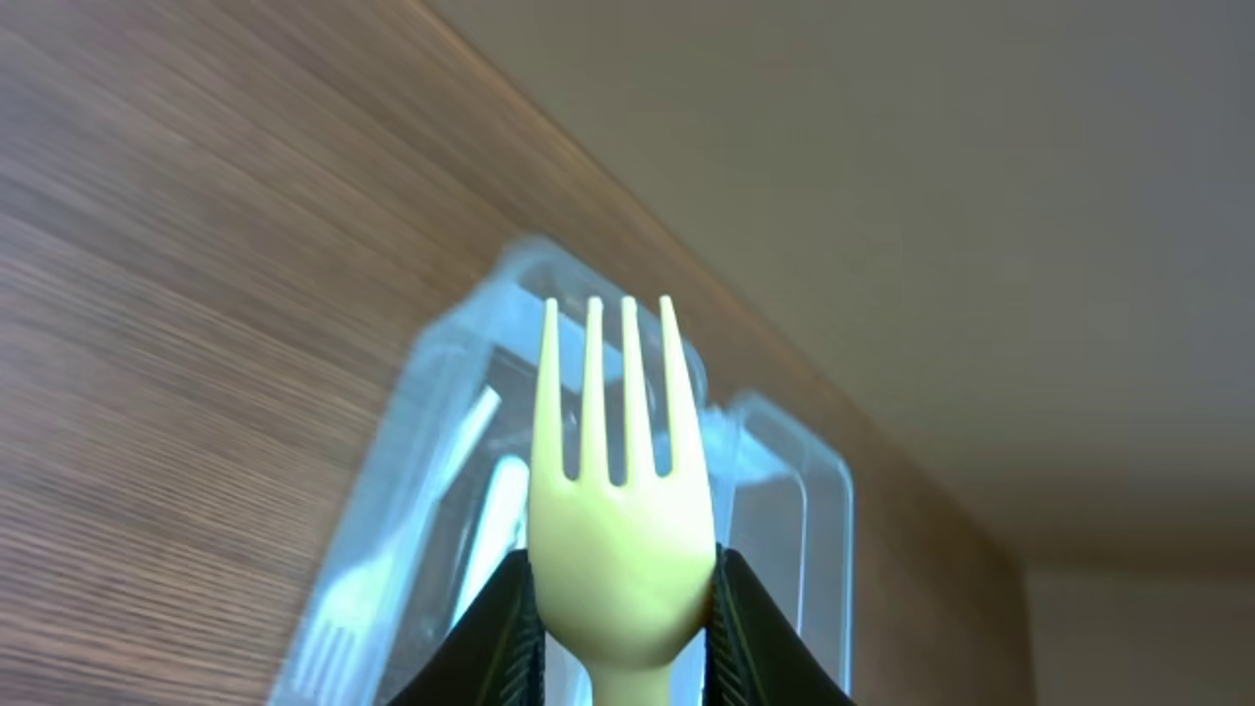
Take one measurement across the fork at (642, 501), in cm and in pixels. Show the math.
Real size ≈ 2.6 cm
Edge pixels: (530, 501), (710, 501)
Apparent size = 710 - 530 = 180 px
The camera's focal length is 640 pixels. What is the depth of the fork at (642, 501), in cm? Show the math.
Distance = focal length · real size / apparent size = 640 · 2.6 / 180 = 9.2 cm
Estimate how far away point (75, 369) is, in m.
0.238
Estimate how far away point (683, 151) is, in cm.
46.0
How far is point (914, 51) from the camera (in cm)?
36.0
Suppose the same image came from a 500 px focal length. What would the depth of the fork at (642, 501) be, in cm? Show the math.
Distance = focal length · real size / apparent size = 500 · 2.6 / 180 = 7.2 cm
